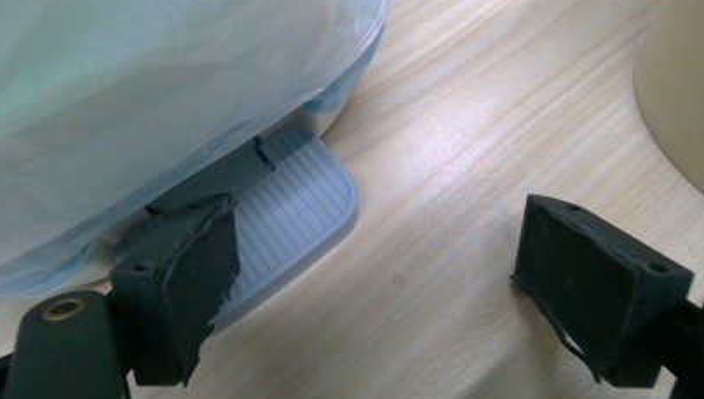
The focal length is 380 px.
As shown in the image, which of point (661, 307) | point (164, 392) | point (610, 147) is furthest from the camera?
point (610, 147)

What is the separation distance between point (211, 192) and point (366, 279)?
0.061 meters

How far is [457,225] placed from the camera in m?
0.127

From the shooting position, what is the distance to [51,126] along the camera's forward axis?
2.66 inches

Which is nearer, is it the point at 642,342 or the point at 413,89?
the point at 642,342

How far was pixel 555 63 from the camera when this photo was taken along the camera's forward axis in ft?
0.504

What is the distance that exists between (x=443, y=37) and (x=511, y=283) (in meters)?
0.109

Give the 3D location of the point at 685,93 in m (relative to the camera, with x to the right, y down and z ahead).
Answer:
(0.105, -0.033, 0.119)

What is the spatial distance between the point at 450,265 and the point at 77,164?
0.103 metres

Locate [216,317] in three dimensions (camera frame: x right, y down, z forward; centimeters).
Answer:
(-4.0, 3.5, 11.1)

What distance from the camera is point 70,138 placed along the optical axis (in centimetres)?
7.1

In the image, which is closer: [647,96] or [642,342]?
[642,342]

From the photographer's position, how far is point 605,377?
0.230 feet

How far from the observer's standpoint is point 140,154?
0.271ft

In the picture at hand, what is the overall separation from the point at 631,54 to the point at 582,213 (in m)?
0.111

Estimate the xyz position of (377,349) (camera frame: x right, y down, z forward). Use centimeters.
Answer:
(0.7, 4.5, 11.2)

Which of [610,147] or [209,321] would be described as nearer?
[209,321]

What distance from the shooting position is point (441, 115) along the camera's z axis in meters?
0.148

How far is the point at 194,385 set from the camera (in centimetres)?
11.3

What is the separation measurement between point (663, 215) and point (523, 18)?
3.86 inches

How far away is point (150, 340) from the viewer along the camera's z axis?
0.215ft

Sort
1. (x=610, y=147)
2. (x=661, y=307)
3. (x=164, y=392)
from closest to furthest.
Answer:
(x=661, y=307) → (x=164, y=392) → (x=610, y=147)

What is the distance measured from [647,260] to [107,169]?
0.107 metres
